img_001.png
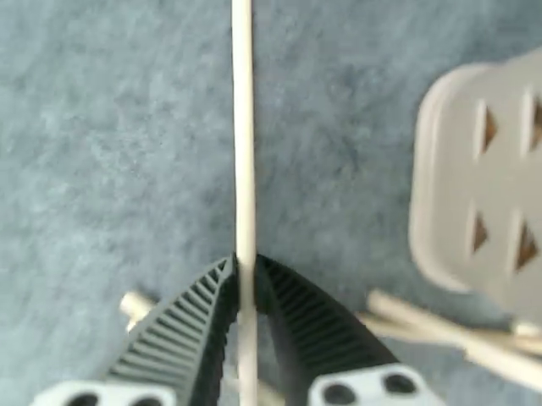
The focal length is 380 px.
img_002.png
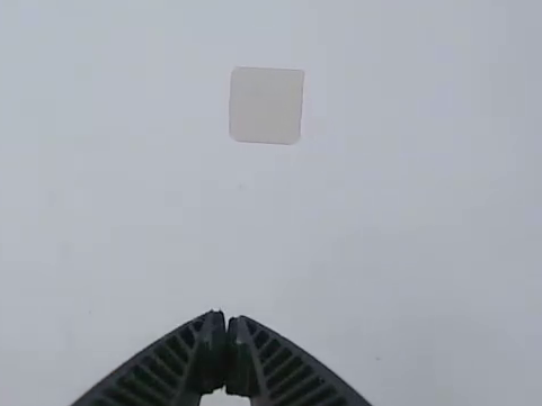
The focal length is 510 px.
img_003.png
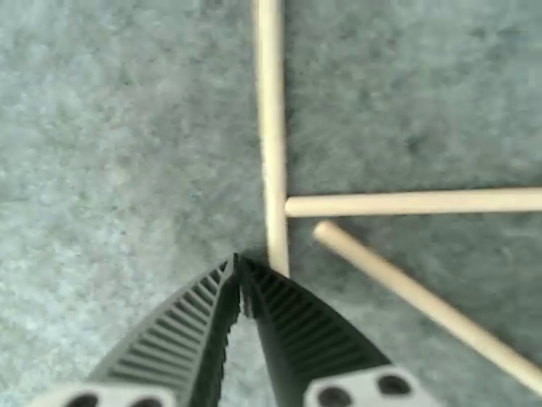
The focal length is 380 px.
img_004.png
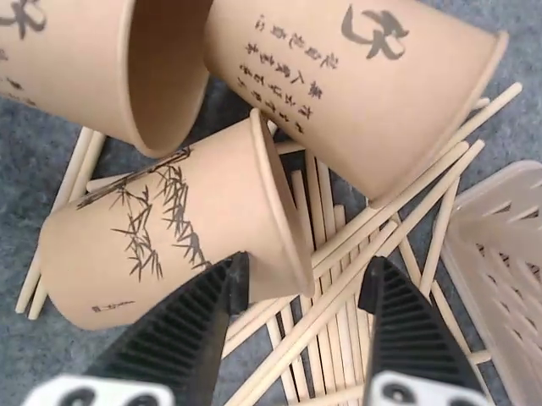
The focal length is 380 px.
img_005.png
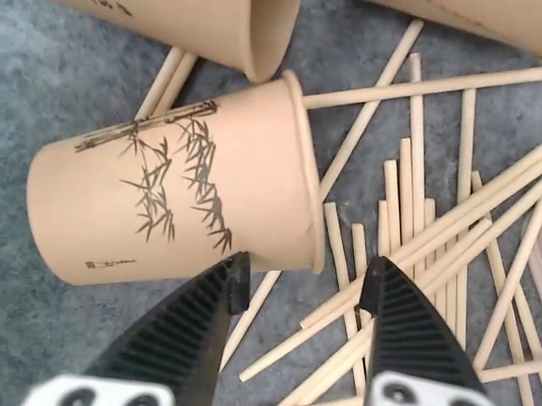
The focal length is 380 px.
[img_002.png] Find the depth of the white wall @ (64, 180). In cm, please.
41.7
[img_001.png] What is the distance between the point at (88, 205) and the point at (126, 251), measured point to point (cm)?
1.8
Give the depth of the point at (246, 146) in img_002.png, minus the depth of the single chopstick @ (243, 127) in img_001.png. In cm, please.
28.9
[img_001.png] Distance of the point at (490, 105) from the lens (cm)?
9.6
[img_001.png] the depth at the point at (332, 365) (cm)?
7.9
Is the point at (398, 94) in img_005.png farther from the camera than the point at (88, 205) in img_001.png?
yes
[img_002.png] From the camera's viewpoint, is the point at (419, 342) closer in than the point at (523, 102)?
no
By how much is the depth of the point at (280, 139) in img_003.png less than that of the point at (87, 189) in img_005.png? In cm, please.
2.2
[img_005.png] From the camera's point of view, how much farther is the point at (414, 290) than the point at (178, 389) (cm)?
3.2
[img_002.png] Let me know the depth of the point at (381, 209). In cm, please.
41.8
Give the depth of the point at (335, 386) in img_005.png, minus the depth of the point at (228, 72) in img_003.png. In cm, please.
9.9
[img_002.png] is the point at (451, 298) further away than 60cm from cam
no
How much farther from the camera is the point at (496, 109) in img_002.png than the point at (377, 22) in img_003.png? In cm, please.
29.9
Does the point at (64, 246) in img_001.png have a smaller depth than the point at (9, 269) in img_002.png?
yes
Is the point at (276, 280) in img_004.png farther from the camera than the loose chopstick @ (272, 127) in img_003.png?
yes
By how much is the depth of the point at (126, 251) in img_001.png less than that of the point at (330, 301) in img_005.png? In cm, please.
6.1
